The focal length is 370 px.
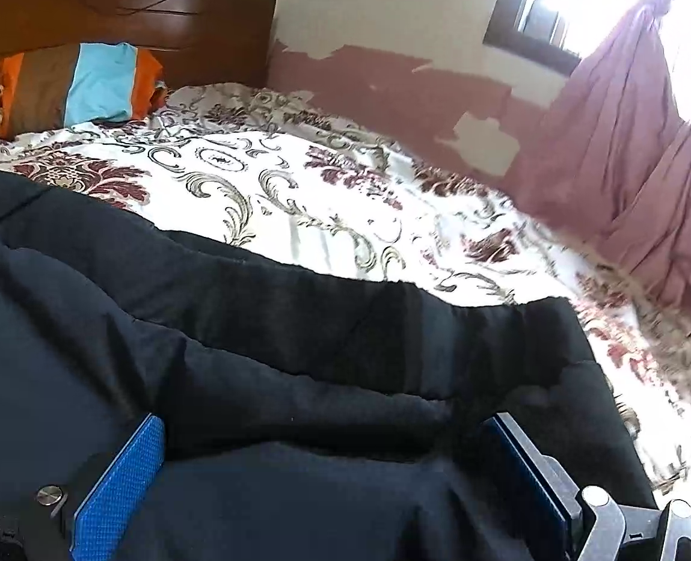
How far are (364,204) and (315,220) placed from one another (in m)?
0.086

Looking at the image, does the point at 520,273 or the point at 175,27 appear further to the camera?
the point at 175,27

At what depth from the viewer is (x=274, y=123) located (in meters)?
0.988

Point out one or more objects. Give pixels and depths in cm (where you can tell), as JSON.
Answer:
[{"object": "bed", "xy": [319, 193], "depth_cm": 44.0}, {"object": "wooden headboard", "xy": [78, 19]}, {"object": "pink curtain", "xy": [648, 156]}]

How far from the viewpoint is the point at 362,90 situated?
1.206m

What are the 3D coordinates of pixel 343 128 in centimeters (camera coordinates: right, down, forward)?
(-0.2, -41.7, 96.7)

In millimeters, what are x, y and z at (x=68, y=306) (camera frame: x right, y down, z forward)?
(-95, 7, 103)

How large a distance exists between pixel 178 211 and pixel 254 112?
0.915 metres

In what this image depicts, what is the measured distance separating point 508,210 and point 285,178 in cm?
50.3

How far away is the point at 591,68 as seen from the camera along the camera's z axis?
73.6 cm

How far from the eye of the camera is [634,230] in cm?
76.3

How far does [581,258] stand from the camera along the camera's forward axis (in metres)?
0.749

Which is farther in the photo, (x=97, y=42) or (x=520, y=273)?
(x=97, y=42)

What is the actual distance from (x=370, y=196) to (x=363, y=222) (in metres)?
0.060

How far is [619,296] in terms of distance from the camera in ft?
2.081

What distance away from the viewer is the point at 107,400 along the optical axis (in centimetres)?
9.9

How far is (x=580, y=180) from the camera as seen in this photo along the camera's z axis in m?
0.834

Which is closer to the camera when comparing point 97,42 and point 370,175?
point 370,175
